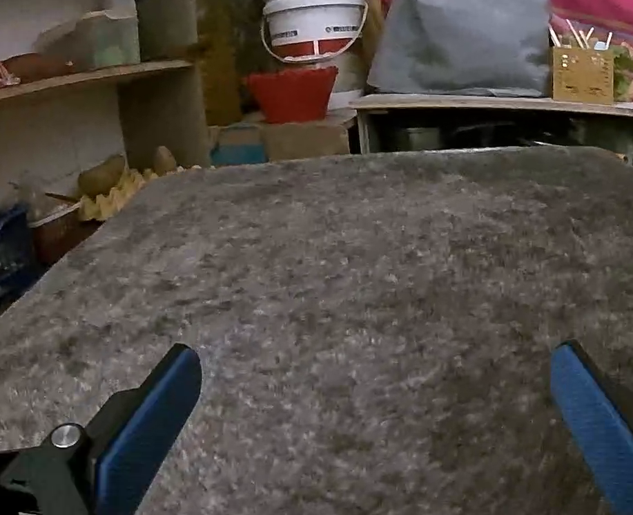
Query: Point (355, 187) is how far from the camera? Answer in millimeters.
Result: About 497 mm.
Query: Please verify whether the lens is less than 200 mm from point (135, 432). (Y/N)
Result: Y.
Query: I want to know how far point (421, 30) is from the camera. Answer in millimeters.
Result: About 938 mm.
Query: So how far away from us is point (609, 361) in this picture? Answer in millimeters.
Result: About 179 mm.
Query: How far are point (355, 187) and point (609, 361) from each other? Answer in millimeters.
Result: About 362 mm.
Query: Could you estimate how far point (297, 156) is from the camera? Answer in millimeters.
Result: About 908 mm.
